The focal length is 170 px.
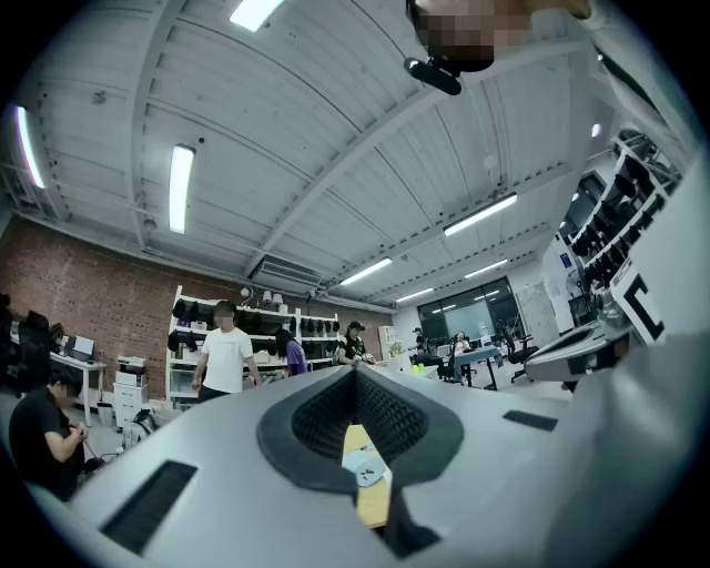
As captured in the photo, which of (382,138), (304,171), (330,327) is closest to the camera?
(382,138)

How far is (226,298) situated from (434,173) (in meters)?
3.874

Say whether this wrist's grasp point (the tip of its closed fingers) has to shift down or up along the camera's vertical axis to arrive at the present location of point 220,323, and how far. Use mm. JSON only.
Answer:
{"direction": "down", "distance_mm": 336}

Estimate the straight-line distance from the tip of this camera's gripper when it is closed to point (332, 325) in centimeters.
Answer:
363.6

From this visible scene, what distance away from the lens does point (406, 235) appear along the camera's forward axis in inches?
115.55

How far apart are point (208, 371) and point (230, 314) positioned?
0.623 m

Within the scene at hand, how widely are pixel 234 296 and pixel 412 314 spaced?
16.856 feet

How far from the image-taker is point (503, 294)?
13.776ft

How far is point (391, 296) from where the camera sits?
216.73 inches

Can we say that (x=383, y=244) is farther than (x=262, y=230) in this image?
Yes

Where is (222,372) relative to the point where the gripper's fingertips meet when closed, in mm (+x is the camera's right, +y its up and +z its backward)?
(-1257, -787, -1149)

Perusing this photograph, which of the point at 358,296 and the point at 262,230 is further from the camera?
the point at 358,296

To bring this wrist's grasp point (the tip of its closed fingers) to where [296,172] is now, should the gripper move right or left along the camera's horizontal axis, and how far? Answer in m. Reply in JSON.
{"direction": "left", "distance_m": 0.629}

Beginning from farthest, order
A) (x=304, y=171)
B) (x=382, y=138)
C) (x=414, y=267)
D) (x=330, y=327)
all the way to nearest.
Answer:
(x=414, y=267) → (x=330, y=327) → (x=304, y=171) → (x=382, y=138)

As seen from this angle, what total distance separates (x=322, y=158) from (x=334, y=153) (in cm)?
13.6

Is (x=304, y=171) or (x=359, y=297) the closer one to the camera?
(x=304, y=171)

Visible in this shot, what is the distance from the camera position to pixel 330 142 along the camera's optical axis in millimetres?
1361

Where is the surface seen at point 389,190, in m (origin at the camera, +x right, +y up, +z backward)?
(0.479, 1.232, -1.999)

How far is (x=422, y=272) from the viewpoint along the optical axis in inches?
177.99

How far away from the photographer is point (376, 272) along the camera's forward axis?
416.7cm

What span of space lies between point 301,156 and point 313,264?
2.270 meters

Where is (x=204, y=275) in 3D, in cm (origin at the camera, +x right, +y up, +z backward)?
(-272.1, 16.3, -249.2)

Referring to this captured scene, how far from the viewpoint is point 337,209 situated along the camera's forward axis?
7.272 ft

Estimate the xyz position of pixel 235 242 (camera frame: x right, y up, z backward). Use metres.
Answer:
(-1.756, 0.632, -2.181)

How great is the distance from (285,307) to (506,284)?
616.4 cm

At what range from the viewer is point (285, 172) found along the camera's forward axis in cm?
158.4

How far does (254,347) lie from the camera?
2.430 m
